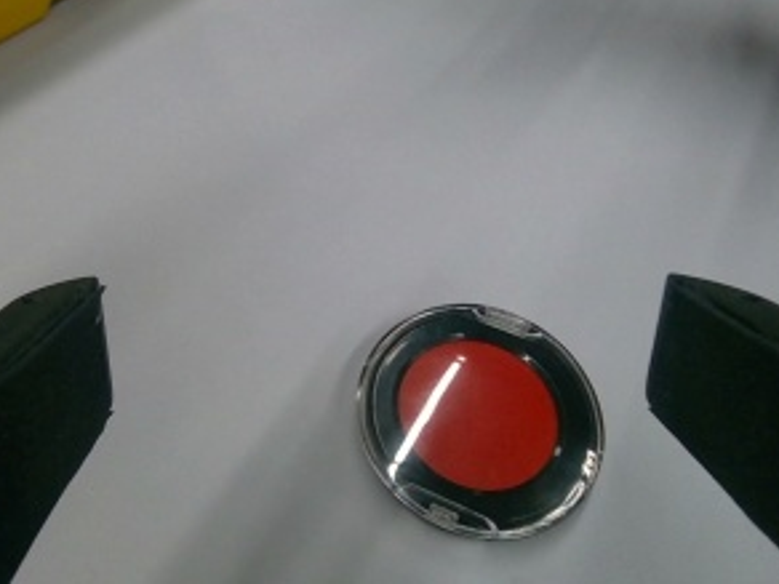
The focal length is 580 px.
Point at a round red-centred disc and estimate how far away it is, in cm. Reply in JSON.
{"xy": [476, 406], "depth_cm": 14.7}
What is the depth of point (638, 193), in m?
0.206
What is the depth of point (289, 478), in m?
0.146
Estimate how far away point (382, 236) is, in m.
0.193
